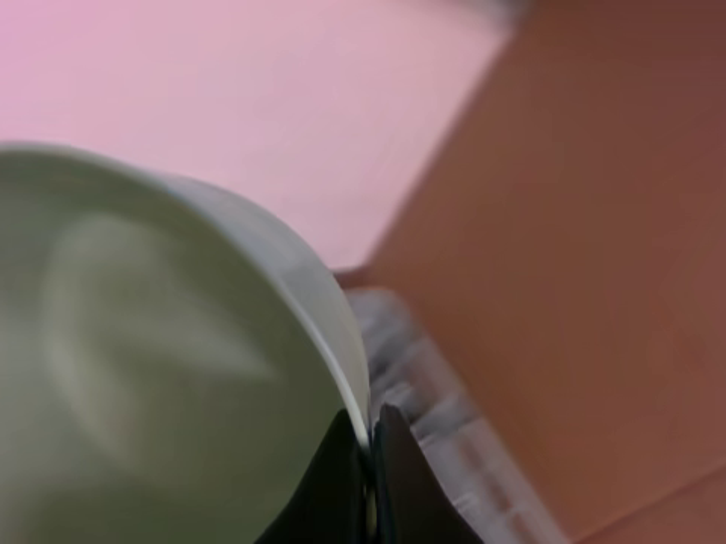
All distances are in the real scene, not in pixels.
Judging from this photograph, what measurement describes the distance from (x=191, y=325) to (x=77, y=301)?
3.7 cm

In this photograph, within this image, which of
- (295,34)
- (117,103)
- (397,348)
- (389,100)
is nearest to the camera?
(117,103)

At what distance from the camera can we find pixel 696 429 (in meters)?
0.395

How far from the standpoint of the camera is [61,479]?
13.9 centimetres

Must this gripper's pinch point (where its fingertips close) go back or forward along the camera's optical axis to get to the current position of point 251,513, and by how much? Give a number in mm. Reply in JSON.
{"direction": "forward", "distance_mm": 42}

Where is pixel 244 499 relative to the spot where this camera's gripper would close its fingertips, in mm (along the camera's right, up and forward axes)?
(-33, -31, 46)

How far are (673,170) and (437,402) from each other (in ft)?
1.030

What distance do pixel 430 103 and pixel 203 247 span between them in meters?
0.440

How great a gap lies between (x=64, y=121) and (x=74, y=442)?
0.279 metres

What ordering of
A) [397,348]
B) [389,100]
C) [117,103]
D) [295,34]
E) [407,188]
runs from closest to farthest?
[117,103], [295,34], [389,100], [397,348], [407,188]

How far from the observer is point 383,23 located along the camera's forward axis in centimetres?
43.5

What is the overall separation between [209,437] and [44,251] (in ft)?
0.243

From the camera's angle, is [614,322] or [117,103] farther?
[614,322]

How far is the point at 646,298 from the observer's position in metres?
0.415

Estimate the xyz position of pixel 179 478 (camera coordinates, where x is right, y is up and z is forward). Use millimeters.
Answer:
(-55, -62, 147)

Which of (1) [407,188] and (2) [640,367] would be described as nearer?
(2) [640,367]

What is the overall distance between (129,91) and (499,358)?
42.6cm

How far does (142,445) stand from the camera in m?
0.151

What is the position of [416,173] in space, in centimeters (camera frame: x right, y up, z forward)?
(6.5, 11.9, 59.3)

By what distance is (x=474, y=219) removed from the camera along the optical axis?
21.41 inches

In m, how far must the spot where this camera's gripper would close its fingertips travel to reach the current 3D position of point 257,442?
0.061

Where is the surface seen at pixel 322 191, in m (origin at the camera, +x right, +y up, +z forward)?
(-0.044, 0.089, 0.540)

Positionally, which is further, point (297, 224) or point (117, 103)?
point (297, 224)

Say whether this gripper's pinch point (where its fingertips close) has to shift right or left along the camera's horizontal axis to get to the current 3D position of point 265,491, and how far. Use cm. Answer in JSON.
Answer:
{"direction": "left", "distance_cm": 2.6}

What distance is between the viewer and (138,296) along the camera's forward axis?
152 mm

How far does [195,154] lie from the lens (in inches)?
16.55

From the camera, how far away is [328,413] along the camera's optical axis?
0.448 ft
